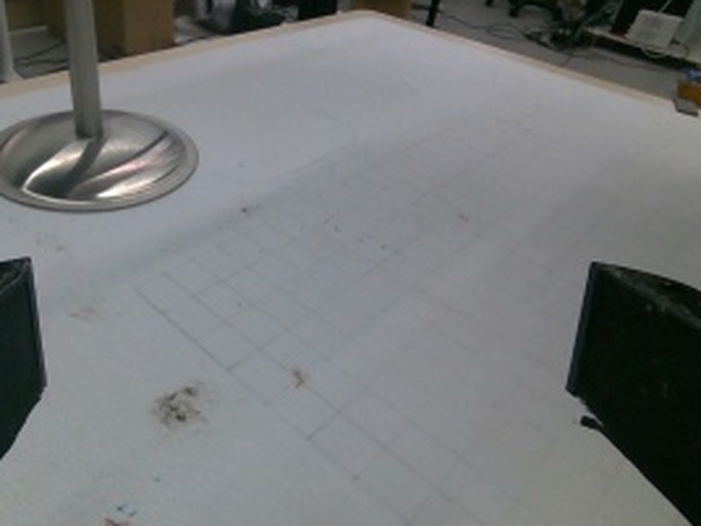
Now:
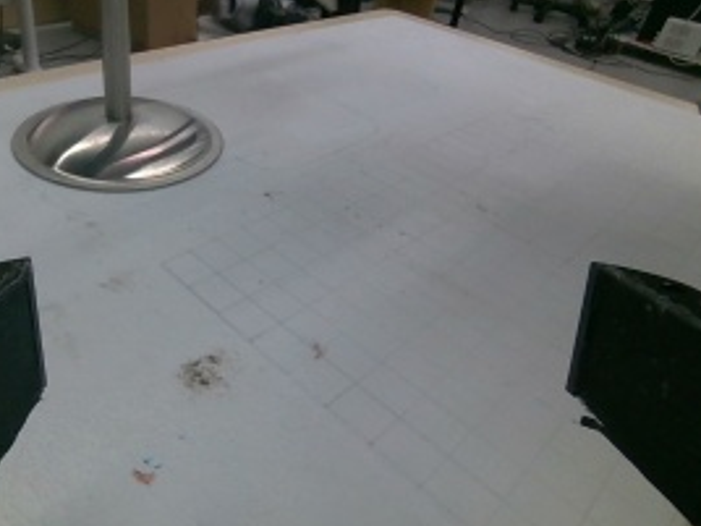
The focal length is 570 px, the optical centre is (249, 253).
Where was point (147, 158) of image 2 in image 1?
[119, 175]
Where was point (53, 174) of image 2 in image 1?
[21, 195]
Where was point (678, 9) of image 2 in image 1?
[650, 1]
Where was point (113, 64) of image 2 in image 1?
[80, 75]
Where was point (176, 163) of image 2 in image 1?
[150, 179]
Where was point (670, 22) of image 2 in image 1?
[642, 14]
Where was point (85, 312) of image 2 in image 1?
[54, 345]
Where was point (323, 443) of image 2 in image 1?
[306, 479]
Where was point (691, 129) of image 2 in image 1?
[668, 127]
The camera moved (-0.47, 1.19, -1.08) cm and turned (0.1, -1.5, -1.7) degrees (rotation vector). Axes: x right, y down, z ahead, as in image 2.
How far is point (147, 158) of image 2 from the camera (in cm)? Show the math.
Same point in image 1: (119, 175)
Lens distortion: small
With the camera's turn undone = (119, 175) rotated by (-0.1, 1.5, 1.7) degrees = (137, 173)
Parallax in y = 173 − 158 = 15 px
Pixels from centre = 173 − 253 = -80 px
Depth = (focal length × move down − pixels from centre × move ahead) / parallax = (570 × 1.19 − (-80) × (-1.08)) / 15 = (678.3 − 86.4) / 15 = 591.9 / 15 = 39.5 cm
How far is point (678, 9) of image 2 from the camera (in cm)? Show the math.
Same point in image 1: (650, 1)
Lens distortion: small
With the camera's turn undone = (650, 1) rotated by (-0.1, 1.5, 1.7) degrees = (680, 10)
Parallax in x = 680 − 678 = 2 px, too small to triangulate
Depth by eye ≈ 287.3 cm
